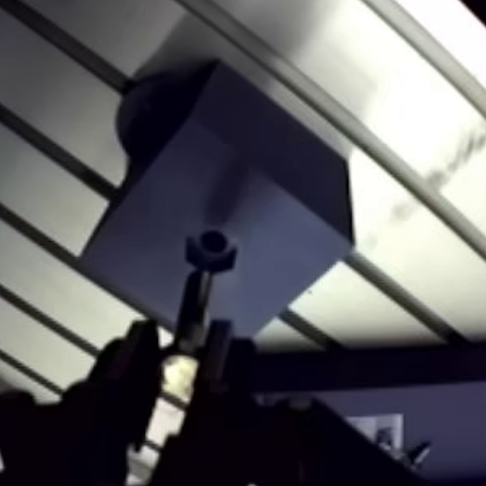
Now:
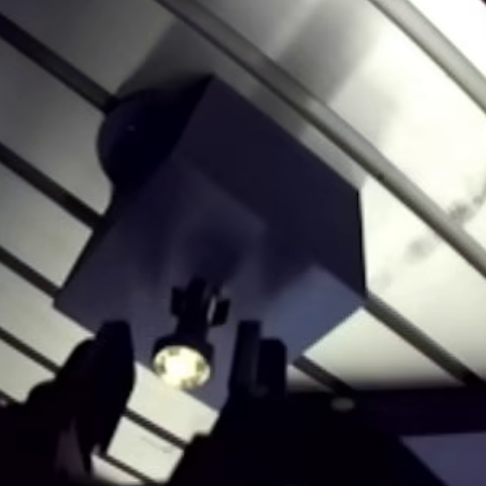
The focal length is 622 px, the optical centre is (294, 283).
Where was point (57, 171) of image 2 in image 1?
[78, 149]
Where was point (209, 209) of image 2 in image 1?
[219, 165]
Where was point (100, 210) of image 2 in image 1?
[117, 183]
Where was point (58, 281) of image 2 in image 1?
[78, 251]
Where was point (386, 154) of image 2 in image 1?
[370, 127]
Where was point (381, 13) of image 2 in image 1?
[363, 3]
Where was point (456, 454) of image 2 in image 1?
[439, 410]
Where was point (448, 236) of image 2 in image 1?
[426, 200]
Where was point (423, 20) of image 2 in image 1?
[400, 10]
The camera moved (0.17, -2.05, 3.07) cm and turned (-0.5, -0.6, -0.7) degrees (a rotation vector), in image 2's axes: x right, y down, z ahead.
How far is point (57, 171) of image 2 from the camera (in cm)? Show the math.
Same point in image 1: (78, 149)
Lens distortion: too large to triangulate
Depth by eye ~ 24.5 cm
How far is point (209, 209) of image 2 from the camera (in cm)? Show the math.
Same point in image 1: (219, 165)
Lens distortion: small
Corrected for the turn = (219, 165) rotated by (0.5, 0.6, 0.7) degrees = (227, 159)
Shift in y = 159 - 209 = -50 px
Pixels from centre = 159 - 283 = -124 px
Depth = (focal length * move down - pixels from centre * move ahead) / shift = (622 * (-2.05) - (-124) * 3.07) / (-50) = (-1275.1 - (-380.68)) / (-50) = -894.42 / (-50) = 17.9 cm
